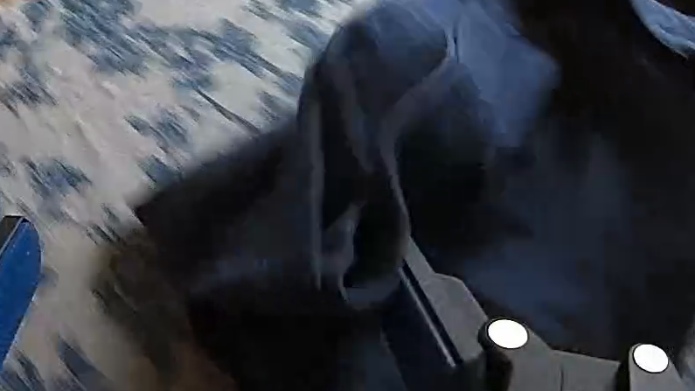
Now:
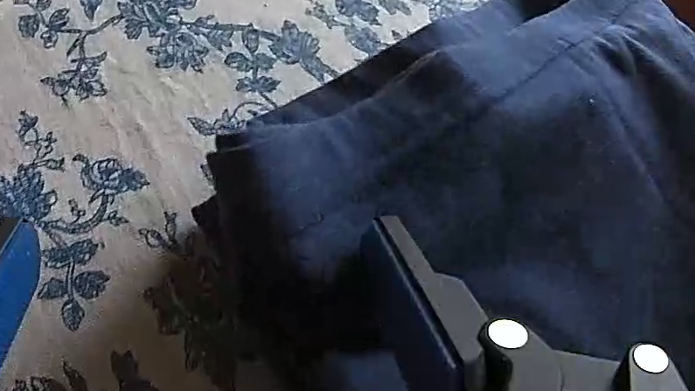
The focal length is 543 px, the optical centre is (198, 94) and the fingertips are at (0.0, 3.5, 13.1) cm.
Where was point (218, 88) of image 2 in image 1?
[157, 89]
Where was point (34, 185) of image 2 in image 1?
out of view
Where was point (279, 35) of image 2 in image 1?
[216, 34]
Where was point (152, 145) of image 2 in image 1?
[93, 146]
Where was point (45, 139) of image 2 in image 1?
out of view
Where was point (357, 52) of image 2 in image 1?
[295, 45]
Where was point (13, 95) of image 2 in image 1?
out of view
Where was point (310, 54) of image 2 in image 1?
[248, 50]
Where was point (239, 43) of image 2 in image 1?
[177, 44]
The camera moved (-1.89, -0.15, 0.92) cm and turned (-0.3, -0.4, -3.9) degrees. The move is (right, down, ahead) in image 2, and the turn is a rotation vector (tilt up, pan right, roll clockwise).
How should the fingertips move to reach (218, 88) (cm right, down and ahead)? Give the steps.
Same point in image 1: (157, 89)
Lens distortion: small
Without the rotation = (157, 89) rotated by (0.3, 0.4, 3.9) degrees = (161, 84)
Disparity in x = 161 - 218 = -57 px
Pixels from centre = 161 - 198 = -37 px
Depth = (focal length × move right - pixels from centre × move ahead) / disparity = (543 × (-1.89) - (-37) × 0.92) / (-57) = (-1026.27 - (-34.04)) / (-57) = -992.23 / (-57) = 17.4 cm
Right of the camera = (x - centre x) × depth / focal length = (218 - 198) × 17.4 / 543 = 0.6 cm
Down from the camera = (y - centre y) × depth / focal length = (88 - 94) × 17.4 / 543 = -0.2 cm
Offset = (right, down, depth) - fingertips = (0.6, -0.2, 17.4) - (0.0, 3.5, 13.1) = (0.6, -3.7, 4.3) cm
Would the fingertips close on that exact spot? no
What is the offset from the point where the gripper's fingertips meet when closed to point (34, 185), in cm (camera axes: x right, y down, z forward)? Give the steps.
Same point in image 1: out of view, so can't triangulate
Depth ≈ 14.1 cm
Right of the camera ≈ -4.4 cm
Down from the camera ≈ 2.5 cm
Offset = (right, down, depth) - fingertips = (-4.4, 2.5, 14.1) - (0.0, 3.5, 13.1) = (-4.4, -1.0, 1.0) cm
Would the fingertips close on that exact spot? maybe
